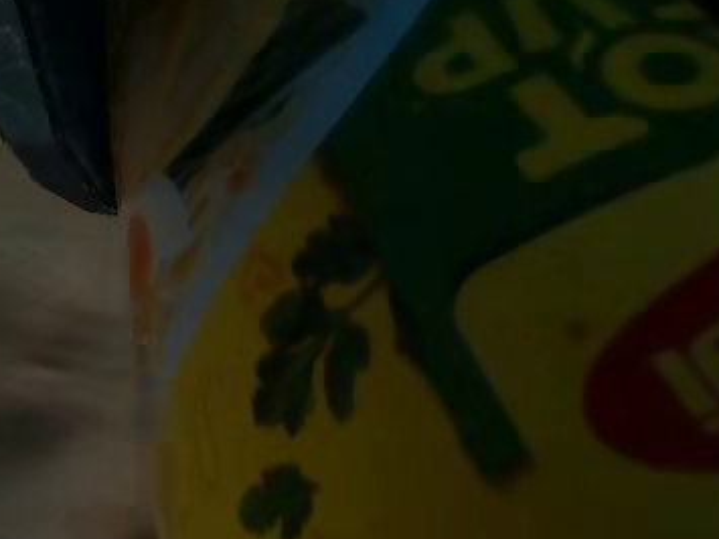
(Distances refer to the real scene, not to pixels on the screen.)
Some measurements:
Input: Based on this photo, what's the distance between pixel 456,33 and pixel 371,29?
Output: 0.7 cm
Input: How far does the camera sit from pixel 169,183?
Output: 6.9 cm
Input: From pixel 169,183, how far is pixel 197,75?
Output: 1.0 cm
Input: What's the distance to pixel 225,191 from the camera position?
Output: 6.4 cm
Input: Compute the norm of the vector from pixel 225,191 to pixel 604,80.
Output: 2.9 cm
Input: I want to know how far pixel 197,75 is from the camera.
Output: 7.1 cm
